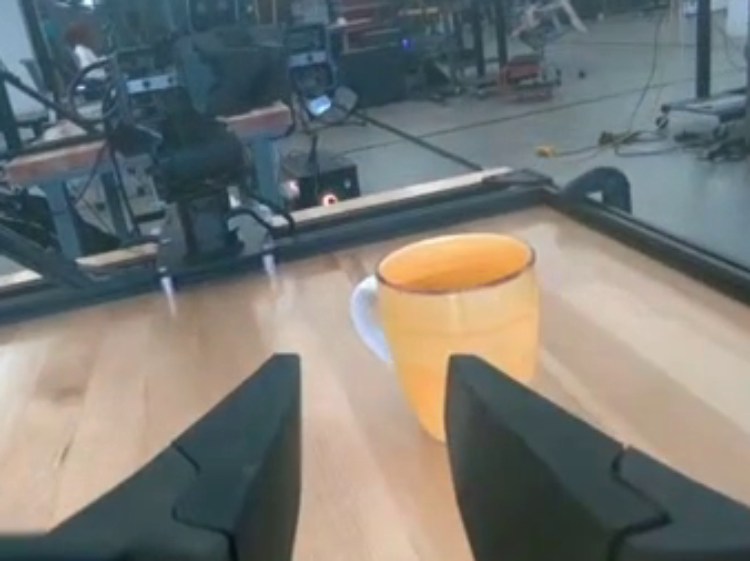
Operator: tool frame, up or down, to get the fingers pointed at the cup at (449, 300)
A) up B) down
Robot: B
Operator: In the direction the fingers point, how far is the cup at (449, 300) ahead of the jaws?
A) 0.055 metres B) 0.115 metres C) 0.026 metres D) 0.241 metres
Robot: D
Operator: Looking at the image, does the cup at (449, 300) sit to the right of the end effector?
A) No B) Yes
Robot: B
